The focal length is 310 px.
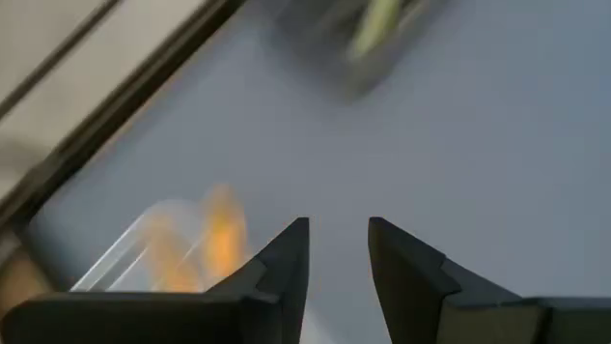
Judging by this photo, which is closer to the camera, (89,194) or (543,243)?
(543,243)

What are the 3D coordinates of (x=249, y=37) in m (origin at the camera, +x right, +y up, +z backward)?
(-0.053, 0.127, -0.295)

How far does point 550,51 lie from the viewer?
253 mm

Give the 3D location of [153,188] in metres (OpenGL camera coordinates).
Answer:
(-0.135, -0.015, -0.279)

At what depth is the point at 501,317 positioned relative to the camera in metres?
0.043

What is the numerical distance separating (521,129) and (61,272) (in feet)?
1.316

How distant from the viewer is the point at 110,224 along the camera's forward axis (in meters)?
0.279

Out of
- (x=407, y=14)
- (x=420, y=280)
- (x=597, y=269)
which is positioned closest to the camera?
(x=420, y=280)

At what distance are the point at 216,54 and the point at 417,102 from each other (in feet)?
0.620

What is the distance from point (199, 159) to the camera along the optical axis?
278 mm

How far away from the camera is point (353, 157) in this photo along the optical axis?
0.259 meters

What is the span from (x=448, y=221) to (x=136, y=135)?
28.3cm

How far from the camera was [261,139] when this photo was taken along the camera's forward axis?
27.4cm

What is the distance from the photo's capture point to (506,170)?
24.0 centimetres

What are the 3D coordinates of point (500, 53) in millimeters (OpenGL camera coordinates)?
(164, 99, -259)

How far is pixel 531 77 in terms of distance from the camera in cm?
25.1

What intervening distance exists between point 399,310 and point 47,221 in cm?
32.9

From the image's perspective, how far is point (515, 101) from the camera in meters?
0.249

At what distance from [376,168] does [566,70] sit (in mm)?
172

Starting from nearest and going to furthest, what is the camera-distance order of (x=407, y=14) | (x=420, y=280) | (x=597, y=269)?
(x=420, y=280), (x=597, y=269), (x=407, y=14)

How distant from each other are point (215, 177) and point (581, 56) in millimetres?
318

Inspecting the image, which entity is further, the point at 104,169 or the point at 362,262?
the point at 104,169
